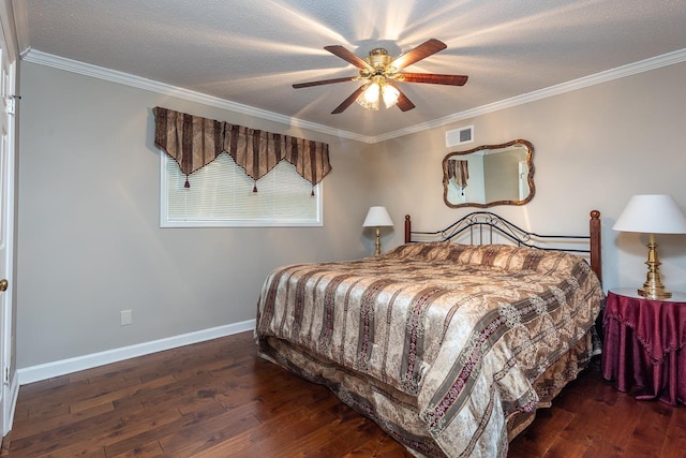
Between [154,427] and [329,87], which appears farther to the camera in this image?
[329,87]

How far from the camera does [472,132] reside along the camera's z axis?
12.7 ft

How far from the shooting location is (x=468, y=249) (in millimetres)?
3441

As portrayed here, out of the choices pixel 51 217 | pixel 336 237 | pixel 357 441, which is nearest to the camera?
pixel 357 441

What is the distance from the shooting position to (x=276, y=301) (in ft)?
8.93

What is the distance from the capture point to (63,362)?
8.69 ft

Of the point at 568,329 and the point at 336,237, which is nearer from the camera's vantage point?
the point at 568,329

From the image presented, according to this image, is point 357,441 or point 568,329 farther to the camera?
point 568,329

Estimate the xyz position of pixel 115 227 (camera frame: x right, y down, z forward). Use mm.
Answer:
(-1941, -9, 2895)

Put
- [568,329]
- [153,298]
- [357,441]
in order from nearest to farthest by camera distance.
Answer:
1. [357,441]
2. [568,329]
3. [153,298]

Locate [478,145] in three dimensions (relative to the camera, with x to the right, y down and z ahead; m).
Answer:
(1.53, -0.94, 3.83)

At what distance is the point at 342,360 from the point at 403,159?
3187 mm

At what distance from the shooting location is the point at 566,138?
10.4 ft

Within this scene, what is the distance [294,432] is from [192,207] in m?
2.33

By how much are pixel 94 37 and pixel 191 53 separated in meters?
0.61

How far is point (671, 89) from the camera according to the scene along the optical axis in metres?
2.64

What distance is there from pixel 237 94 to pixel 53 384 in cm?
283

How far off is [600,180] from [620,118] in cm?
53

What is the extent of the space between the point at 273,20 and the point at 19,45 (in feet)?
5.99

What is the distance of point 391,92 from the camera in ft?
7.88

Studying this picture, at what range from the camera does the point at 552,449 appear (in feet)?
5.62

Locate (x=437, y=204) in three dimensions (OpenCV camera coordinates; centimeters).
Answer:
(117, -30, 420)

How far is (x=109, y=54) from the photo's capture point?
258 centimetres
